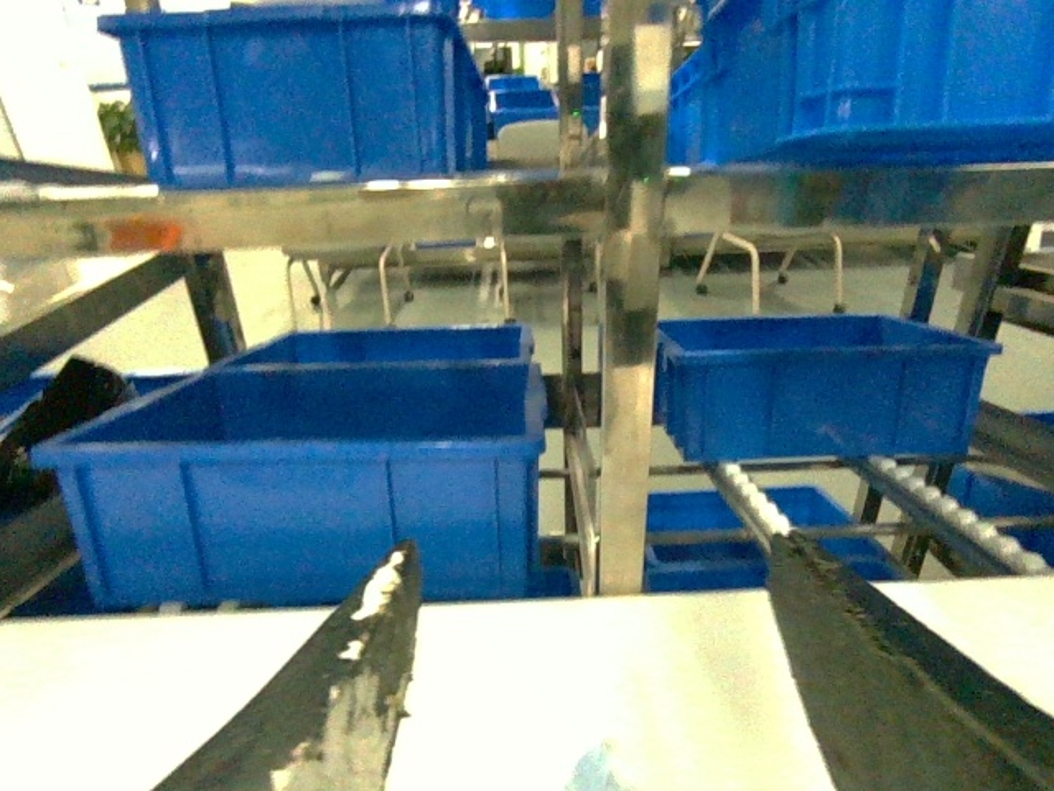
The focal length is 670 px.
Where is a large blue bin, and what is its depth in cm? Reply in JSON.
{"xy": [422, 465], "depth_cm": 61.0}
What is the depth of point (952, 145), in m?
0.43
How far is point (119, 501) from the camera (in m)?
0.62
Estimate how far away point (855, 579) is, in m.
0.08
